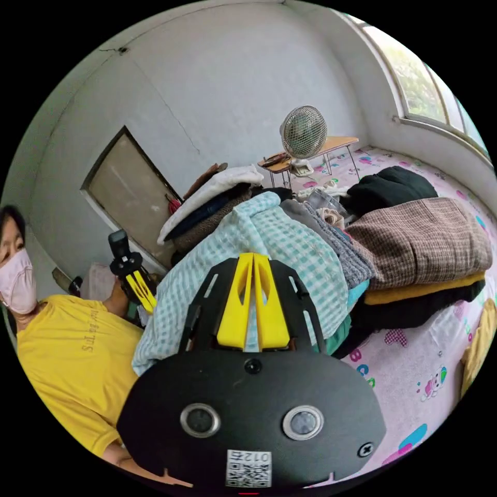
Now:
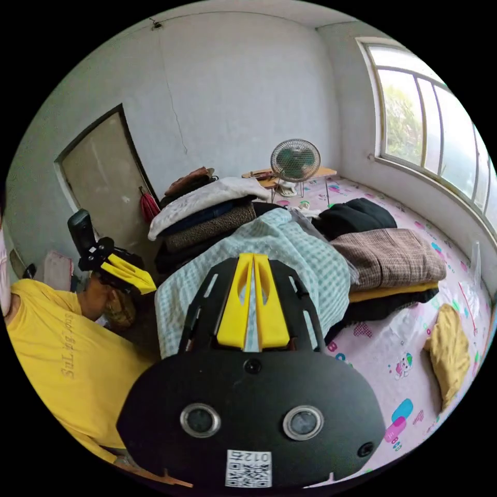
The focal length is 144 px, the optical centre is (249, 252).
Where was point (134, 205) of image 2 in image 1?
[164, 211]
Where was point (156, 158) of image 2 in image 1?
[172, 165]
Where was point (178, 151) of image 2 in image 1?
[191, 154]
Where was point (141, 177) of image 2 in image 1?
[164, 185]
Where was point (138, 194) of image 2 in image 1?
[165, 201]
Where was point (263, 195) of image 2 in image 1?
[254, 181]
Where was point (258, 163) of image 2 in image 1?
[273, 147]
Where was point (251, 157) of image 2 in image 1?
[266, 142]
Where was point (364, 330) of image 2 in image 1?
[398, 336]
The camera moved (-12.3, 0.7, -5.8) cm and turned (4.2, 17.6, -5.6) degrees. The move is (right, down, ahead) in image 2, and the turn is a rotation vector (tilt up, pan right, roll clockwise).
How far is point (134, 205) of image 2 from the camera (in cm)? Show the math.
Match in image 1: (164, 211)
Lens distortion: too large to triangulate
Estimated depth: about 108.5 cm
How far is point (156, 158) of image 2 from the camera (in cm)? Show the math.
Match in image 1: (172, 165)
Lens distortion: too large to triangulate
Estimated depth: about 92.8 cm
